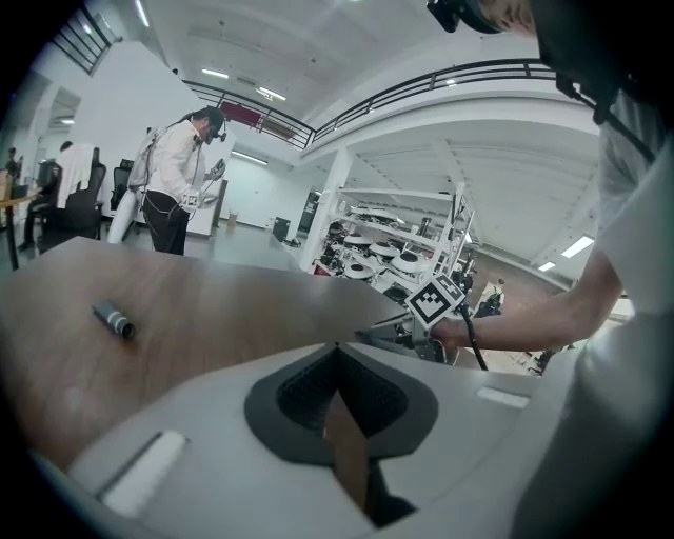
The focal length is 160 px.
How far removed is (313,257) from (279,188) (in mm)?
3503

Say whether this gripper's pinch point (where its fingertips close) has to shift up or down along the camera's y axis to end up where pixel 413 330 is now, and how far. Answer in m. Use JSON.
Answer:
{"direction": "down", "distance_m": 0.063}

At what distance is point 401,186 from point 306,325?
431.7 cm

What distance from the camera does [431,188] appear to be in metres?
3.01

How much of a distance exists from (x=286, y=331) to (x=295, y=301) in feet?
0.39

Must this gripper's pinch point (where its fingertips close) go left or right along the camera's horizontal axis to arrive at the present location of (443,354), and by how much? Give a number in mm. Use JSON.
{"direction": "right", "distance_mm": 187}

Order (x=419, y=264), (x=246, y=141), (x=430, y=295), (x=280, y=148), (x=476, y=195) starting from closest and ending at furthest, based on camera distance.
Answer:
(x=430, y=295)
(x=419, y=264)
(x=476, y=195)
(x=246, y=141)
(x=280, y=148)

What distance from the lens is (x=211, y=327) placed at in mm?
211

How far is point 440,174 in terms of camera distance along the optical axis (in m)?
2.31

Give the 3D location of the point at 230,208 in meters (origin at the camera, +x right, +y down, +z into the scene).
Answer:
(-3.267, -1.731, 4.299)

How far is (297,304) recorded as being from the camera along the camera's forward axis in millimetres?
386

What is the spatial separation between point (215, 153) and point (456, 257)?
12.976 feet

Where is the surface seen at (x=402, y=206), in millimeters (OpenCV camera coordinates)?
(949, -806, 2058)

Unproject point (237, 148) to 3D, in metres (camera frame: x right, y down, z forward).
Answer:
(-2.883, -3.424, 3.658)

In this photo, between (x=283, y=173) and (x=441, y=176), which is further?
(x=283, y=173)

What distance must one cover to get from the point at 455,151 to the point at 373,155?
59.54 inches

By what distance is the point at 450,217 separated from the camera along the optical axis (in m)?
1.06

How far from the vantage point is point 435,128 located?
1.18 meters

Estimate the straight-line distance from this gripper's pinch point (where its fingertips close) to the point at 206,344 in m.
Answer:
0.21

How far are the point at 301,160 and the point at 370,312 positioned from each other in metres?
4.80

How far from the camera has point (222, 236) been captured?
3.09 meters

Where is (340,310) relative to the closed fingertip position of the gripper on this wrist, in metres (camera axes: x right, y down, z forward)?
(0.008, 0.076, 0.327)

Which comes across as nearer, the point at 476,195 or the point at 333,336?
the point at 333,336

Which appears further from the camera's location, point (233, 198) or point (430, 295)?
point (233, 198)

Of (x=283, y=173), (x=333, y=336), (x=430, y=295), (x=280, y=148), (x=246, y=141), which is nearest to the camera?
(x=430, y=295)

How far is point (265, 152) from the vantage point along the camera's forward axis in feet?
11.65

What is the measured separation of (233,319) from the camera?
252 millimetres
